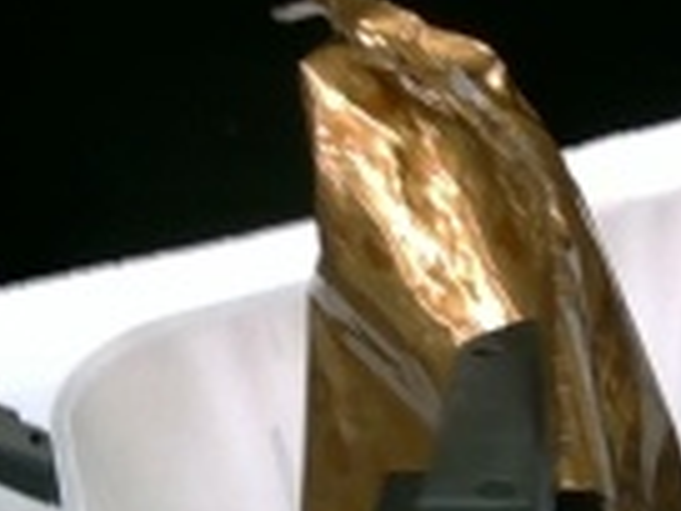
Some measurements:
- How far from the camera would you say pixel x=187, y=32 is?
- 111.9 centimeters
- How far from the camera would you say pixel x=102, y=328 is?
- 39.2 centimeters
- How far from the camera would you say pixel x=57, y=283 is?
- 41.6 centimeters
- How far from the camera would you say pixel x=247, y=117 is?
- 118.7 centimeters
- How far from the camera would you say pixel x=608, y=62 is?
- 122.6 centimeters
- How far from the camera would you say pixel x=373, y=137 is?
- 12.3 centimeters
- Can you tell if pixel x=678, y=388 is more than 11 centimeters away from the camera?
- yes
